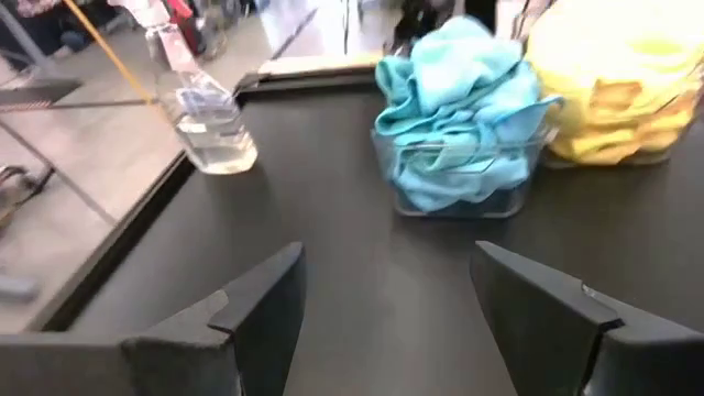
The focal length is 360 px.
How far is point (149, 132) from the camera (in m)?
2.550
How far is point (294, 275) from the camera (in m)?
0.093
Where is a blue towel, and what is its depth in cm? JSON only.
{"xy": [460, 119], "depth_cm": 35.2}
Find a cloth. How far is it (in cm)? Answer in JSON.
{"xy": [619, 64], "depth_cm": 36.9}
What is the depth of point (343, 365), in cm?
30.3
